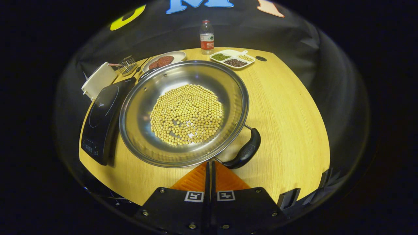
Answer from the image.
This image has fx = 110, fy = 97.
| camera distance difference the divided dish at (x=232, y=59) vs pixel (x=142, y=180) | 0.179 metres. |
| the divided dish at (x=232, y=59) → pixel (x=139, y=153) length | 0.450 metres. |
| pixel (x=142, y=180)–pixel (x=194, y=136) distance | 0.177 metres. |
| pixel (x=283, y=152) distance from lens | 0.173 metres. |
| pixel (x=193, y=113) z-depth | 0.219 metres. |
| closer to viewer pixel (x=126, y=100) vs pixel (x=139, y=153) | Pixel (x=139, y=153). |
